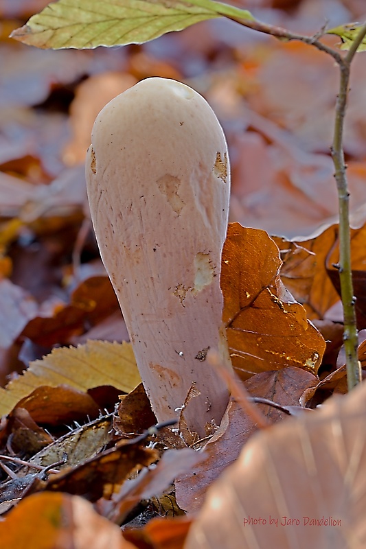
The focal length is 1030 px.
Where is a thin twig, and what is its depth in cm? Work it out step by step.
Location: (288, 36)
Endpoints: (227, 15), (342, 57)
Size in the image = √((342 − 227)² + (57 − 15)²) = 122 px
True size ≈ 4.3 cm
Distance from the camera = focal length × true size ÷ size in the image = 1030 × 4.3 ÷ 122 = 36.3 cm
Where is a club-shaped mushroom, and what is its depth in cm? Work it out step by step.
Location: (166, 239)
Endpoints: (147, 80), (191, 429)
Size in the image = √((191 − 147)² + (429 − 80)²) = 352 px
True size ≈ 12.5 cm
Distance from the camera = focal length × true size ÷ size in the image = 1030 × 12.5 ÷ 352 = 36.6 cm
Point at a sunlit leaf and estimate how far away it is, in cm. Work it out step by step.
Location: (263, 308)
Endpoints: (233, 223), (283, 367)
Size in the image = √((283 − 233)² + (367 − 223)²) = 152 px
True size ≈ 6.0 cm
Distance from the camera = focal length × true size ÷ size in the image = 1030 × 6.0 ÷ 152 = 40.7 cm
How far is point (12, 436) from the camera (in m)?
0.44
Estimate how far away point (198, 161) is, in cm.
35.8
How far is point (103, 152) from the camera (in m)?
0.36
